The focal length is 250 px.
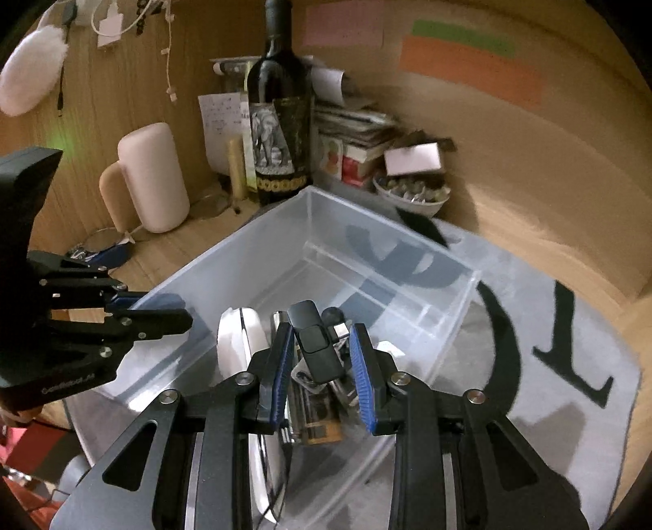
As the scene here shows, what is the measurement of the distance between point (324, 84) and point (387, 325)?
0.271 metres

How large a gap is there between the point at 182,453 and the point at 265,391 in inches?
1.37

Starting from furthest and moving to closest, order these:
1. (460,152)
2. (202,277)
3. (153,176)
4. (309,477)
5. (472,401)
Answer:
(460,152) > (153,176) > (202,277) > (309,477) > (472,401)

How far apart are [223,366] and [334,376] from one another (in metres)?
0.079

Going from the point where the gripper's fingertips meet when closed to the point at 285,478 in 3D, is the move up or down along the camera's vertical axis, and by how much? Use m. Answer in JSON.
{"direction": "down", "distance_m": 0.081}

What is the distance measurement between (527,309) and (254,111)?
1.235 feet

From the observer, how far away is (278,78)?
20.3cm

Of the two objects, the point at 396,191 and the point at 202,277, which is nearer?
the point at 202,277

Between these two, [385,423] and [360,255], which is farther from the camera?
[360,255]

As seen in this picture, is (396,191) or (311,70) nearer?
(311,70)

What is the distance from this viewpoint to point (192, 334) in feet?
0.632

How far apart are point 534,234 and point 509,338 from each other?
0.645 feet

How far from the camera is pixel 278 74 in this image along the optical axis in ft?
0.659

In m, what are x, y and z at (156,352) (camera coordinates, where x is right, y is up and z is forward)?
(-0.144, -0.072, 0.180)

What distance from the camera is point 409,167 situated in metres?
0.285

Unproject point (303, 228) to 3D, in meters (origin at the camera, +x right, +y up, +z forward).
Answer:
(-0.015, 0.041, 0.238)

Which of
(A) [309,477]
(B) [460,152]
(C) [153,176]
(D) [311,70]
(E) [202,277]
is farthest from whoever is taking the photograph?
(B) [460,152]

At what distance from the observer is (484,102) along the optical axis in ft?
0.732

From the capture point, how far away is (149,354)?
17.7 centimetres

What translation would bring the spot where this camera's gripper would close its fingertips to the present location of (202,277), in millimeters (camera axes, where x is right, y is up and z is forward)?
(-84, 32, 36)

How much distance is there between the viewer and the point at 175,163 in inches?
10.89

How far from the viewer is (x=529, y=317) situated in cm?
20.6

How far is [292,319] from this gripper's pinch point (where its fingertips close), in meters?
0.019

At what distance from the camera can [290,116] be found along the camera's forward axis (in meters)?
0.229

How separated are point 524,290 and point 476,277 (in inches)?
6.50

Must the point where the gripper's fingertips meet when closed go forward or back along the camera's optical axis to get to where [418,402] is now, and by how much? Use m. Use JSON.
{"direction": "back", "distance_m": 0.064}

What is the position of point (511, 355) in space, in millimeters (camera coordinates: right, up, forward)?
(184, -81, 180)
